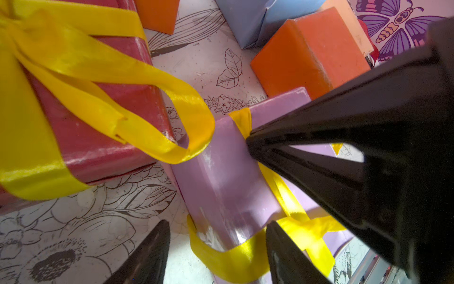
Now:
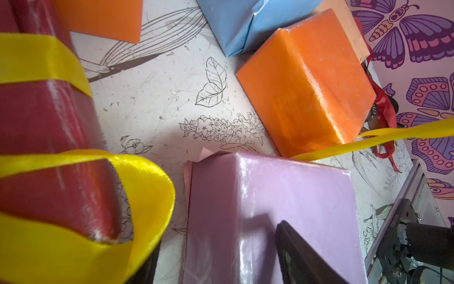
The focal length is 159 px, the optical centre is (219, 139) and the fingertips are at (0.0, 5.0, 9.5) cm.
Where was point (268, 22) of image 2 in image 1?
[278, 16]
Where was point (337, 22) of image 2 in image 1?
[339, 17]
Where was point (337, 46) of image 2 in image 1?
[339, 36]
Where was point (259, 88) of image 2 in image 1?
[270, 73]
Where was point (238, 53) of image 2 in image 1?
[252, 46]
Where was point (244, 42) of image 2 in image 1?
[257, 35]
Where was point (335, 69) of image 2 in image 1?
[338, 55]
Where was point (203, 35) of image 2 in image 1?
[222, 31]
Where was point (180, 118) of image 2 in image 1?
[204, 95]
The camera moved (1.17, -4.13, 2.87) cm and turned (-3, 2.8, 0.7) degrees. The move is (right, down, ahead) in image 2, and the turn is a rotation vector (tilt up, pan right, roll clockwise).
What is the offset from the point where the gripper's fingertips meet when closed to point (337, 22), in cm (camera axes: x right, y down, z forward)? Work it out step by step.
In image 1: (339, 17)
Lens distortion: small, but non-square pixels can throw off triangulation
Depth ≈ 20.5 cm
Right of the camera ≈ 15.4 cm
Down from the camera ≈ -14.2 cm
From the fingertips = (right, down, depth) − fingertips = (15.4, -14.2, 20.5) − (0.0, 5.0, 9.5) = (15.4, -19.2, 11.0) cm
Between the fingers? no
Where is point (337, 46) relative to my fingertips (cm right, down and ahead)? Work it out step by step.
In image 1: (339, 36)
Lens distortion: small, but non-square pixels can throw off triangulation
Depth ≈ 19.0 cm
Right of the camera ≈ 14.1 cm
Down from the camera ≈ -10.5 cm
From the fingertips = (right, down, depth) − fingertips = (14.1, -10.5, 19.0) − (0.0, 5.0, 9.5) = (14.1, -15.5, 9.5) cm
Between the fingers? no
